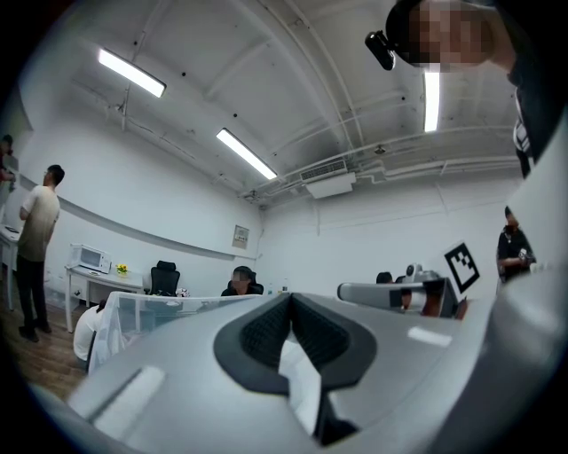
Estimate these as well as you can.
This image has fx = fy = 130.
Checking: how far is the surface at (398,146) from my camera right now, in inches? Roughly 74.9 in from the viewpoint.
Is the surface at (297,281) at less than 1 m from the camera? No
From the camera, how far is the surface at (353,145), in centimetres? It's about 222.3 cm away.
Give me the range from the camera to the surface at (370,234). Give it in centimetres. 230.6 cm.
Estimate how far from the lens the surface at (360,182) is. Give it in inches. That's 105.8 in.
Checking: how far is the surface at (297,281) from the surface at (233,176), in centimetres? Close to 276.2 cm.
